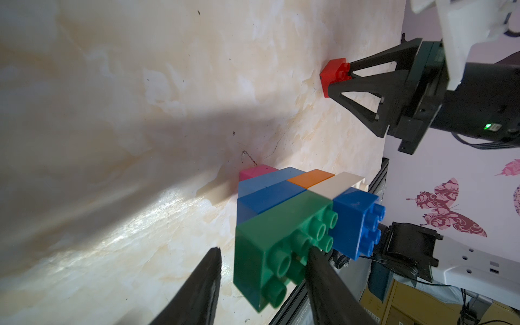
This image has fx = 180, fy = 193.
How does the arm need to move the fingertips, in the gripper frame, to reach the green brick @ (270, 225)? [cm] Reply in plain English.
Measured from the fingertips in the gripper frame, the green brick @ (270, 225) lies 0.4cm right, 2.4cm up and 0.1cm back.

